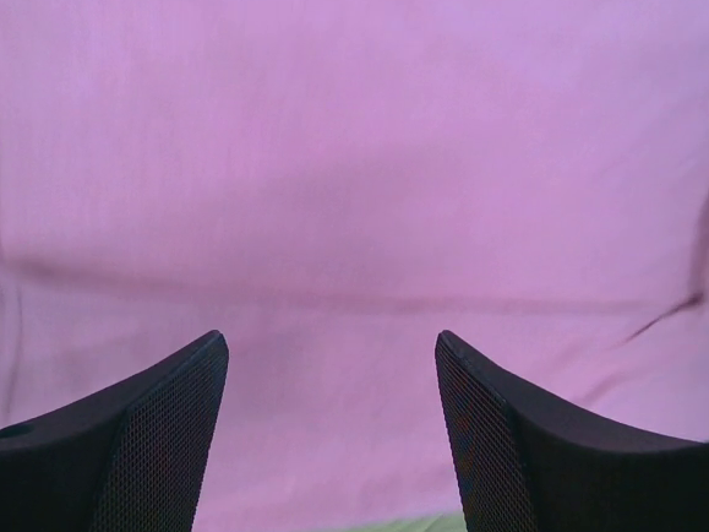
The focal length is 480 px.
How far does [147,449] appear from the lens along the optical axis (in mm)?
91

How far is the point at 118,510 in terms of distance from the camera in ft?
0.26

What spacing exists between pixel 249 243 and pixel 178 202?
3.7 centimetres

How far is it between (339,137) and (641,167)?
0.631 feet

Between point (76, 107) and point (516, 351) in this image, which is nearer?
point (76, 107)

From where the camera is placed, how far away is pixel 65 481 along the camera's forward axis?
0.07 metres

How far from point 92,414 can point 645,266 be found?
1.050 feet

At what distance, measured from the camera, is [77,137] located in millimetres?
209

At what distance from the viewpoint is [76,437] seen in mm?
70

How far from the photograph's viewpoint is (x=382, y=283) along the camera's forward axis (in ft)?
0.83

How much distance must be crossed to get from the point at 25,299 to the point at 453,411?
190mm

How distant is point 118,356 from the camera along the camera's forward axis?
218mm

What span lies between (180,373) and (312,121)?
0.16 metres

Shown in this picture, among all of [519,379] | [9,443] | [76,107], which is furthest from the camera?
[76,107]

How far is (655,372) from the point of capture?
0.31 meters

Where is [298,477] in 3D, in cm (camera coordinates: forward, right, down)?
(24.6, -2.9, 11.0)

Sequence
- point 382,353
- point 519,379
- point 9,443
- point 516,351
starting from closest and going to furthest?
point 9,443 → point 519,379 → point 382,353 → point 516,351

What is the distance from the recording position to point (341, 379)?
0.819ft

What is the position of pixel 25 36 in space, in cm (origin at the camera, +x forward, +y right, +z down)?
(20.2, -13.9, -9.7)

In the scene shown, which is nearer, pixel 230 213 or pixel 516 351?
pixel 230 213

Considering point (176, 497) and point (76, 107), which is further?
point (76, 107)

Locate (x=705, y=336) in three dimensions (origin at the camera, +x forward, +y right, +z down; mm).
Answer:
(321, 237, 47)

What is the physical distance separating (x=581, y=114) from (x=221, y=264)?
0.727ft
